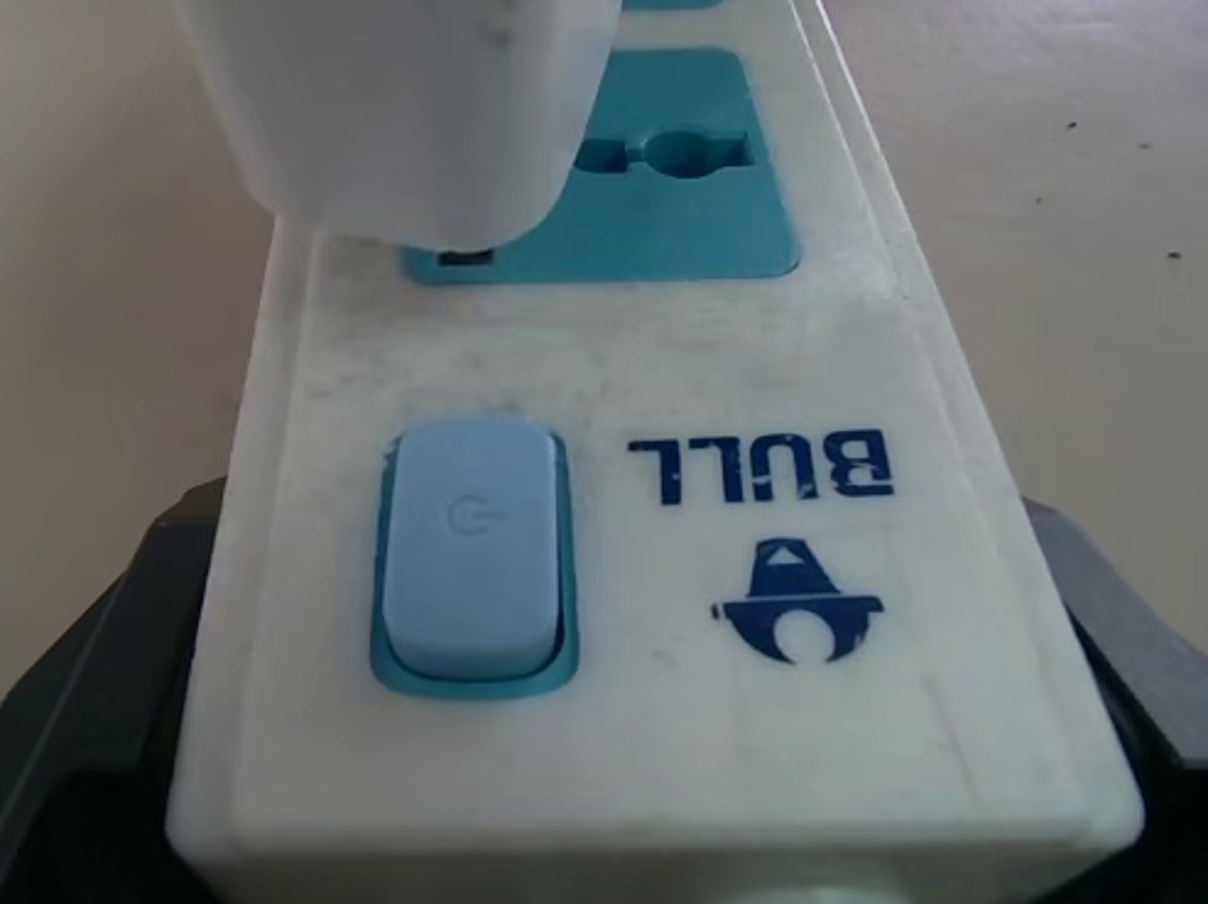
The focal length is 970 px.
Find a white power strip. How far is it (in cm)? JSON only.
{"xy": [724, 797], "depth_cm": 5.6}
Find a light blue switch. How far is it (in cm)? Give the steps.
Location: (469, 598)
Edges: (385, 548), (559, 548)
Size in the image = 559 - 385 = 174 px
Real size ≈ 1.1 cm
Distance from the camera = focal length * real size / size in the image = 970 * 1.1 / 174 = 6.1 cm
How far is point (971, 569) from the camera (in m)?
0.063
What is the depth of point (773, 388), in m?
0.072
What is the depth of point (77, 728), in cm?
6.3
